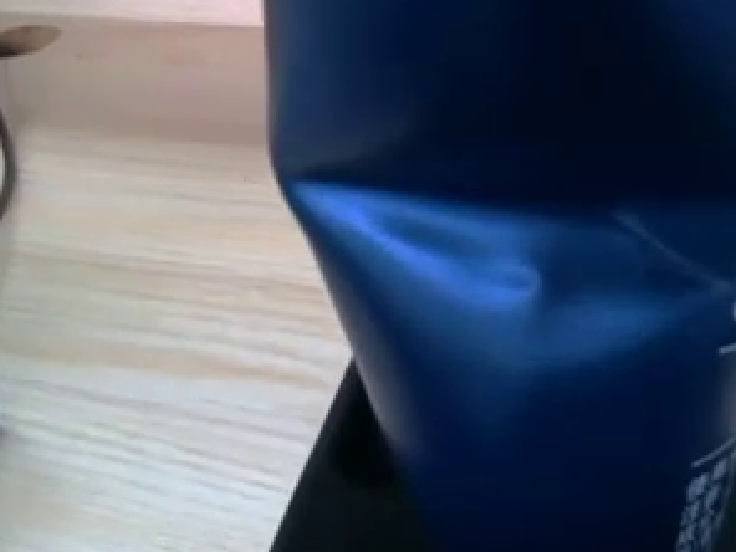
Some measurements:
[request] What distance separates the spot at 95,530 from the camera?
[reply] approximately 261 millimeters
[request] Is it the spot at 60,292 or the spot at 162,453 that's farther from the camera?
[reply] the spot at 60,292
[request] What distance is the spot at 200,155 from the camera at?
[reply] approximately 421 millimeters
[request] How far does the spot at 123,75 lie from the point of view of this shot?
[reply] approximately 498 millimeters
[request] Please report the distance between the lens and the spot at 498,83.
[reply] approximately 48 millimeters
